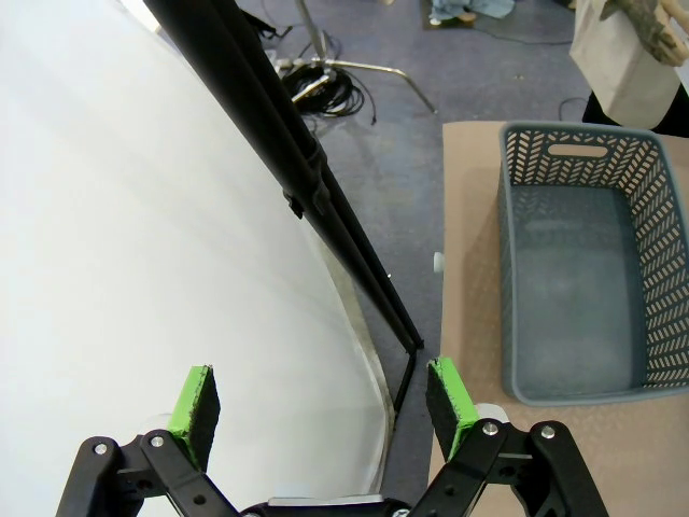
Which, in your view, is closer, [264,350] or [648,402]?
[648,402]

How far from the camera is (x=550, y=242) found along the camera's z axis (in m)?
0.46

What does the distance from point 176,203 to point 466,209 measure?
0.45m

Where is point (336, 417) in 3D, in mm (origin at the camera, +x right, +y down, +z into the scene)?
(-18, 337, 802)

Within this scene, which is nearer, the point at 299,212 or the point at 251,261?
the point at 299,212

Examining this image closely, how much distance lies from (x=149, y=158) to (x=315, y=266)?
830mm

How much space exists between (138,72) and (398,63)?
1.48 metres

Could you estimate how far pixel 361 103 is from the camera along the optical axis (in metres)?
1.78

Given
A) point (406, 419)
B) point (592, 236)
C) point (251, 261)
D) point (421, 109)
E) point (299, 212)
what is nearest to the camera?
point (299, 212)

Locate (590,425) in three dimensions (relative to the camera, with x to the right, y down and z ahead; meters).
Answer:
(0.298, 0.199, 0.377)

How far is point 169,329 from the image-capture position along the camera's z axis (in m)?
0.43

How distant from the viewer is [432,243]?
1.45 metres

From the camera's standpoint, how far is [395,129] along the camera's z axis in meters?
1.67

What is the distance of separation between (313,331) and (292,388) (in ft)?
0.91

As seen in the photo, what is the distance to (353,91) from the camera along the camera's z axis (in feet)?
5.98

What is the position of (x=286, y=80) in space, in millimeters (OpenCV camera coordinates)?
(-298, -935, 1853)

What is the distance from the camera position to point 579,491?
7.0cm

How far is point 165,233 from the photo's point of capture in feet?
1.70

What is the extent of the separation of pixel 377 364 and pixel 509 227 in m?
1.05

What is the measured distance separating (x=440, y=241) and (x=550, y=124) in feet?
3.51

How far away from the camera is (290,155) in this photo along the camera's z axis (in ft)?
0.85

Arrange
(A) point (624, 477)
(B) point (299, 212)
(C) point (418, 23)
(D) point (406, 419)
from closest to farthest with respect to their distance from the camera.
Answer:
(B) point (299, 212)
(A) point (624, 477)
(D) point (406, 419)
(C) point (418, 23)
